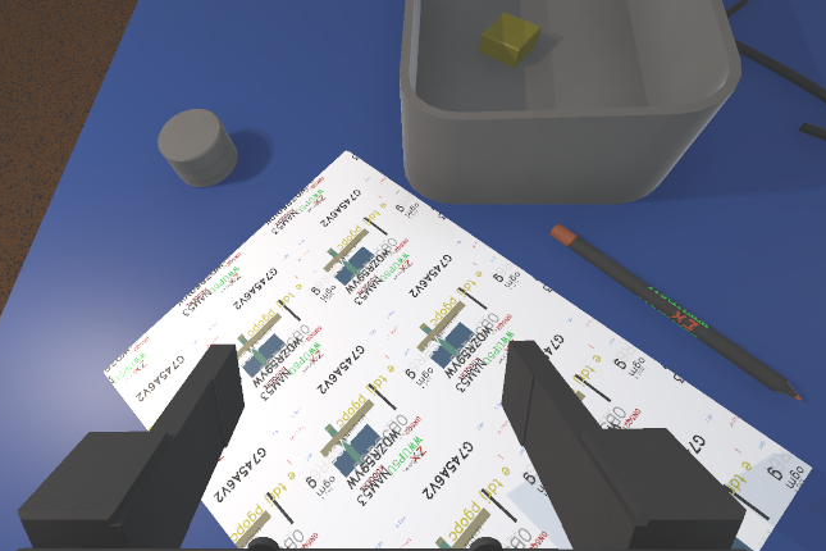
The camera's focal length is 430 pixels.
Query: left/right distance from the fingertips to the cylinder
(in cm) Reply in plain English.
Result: Something like 11.1 cm left.
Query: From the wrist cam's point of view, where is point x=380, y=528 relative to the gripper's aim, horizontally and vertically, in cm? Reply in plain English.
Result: The offset is 0.6 cm right and 10.6 cm down.
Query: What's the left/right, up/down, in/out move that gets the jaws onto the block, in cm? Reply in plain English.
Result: The move is 9.3 cm right, 12.6 cm up and 22.5 cm forward.
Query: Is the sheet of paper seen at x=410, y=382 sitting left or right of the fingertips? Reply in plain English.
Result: The answer is right.
